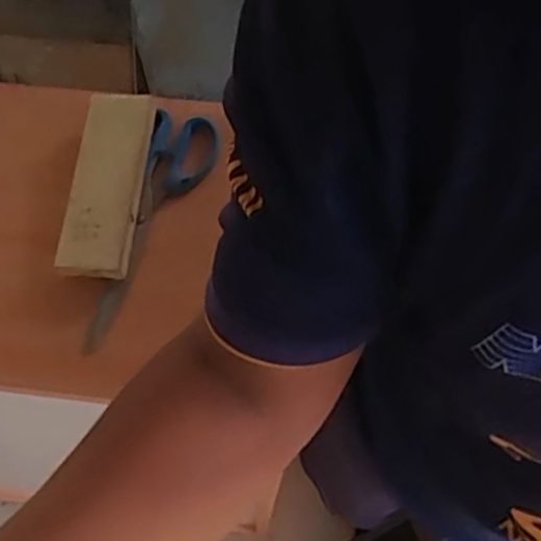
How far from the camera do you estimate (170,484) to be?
335 millimetres

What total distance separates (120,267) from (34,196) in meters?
0.110

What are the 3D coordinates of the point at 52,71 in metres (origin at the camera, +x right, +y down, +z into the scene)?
(-0.523, -0.478, 1.685)

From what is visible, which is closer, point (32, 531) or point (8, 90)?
point (32, 531)

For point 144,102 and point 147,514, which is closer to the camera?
point 147,514

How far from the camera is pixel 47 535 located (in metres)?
0.317

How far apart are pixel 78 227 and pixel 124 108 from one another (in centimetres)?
10.8

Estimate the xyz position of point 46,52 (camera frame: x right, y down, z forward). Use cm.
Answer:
(-53.8, -52.3, 168.4)

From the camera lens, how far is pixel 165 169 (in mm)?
557

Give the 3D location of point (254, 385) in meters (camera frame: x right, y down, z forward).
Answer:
(-0.008, 0.058, 0.356)

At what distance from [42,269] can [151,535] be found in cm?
25.7

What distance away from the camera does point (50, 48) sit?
1681 millimetres

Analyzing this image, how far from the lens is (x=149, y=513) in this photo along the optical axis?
331 mm

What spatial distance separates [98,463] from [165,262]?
19.3cm

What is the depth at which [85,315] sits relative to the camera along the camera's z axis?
512 millimetres

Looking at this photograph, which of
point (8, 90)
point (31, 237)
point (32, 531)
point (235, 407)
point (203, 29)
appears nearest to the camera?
point (32, 531)

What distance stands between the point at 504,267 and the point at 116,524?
0.687 feet

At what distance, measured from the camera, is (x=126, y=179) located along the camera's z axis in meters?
0.538

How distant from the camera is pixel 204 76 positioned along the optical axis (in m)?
1.285

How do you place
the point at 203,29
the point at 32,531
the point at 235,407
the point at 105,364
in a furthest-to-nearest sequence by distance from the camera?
the point at 203,29, the point at 105,364, the point at 235,407, the point at 32,531

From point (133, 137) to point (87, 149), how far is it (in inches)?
1.49

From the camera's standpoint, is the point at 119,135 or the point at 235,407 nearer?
the point at 235,407

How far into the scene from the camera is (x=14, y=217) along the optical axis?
55.3 cm
